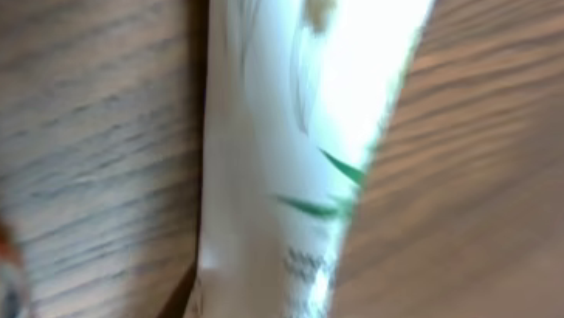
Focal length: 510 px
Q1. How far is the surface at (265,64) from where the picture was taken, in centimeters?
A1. 10.9 centimeters

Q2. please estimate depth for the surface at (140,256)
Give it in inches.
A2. 6.1 inches

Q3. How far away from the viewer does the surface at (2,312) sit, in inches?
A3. 5.6 inches

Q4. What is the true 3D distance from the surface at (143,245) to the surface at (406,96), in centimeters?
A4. 10.1 centimeters

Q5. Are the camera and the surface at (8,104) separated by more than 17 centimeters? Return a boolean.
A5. false

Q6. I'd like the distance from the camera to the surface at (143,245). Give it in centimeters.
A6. 15.4 centimeters

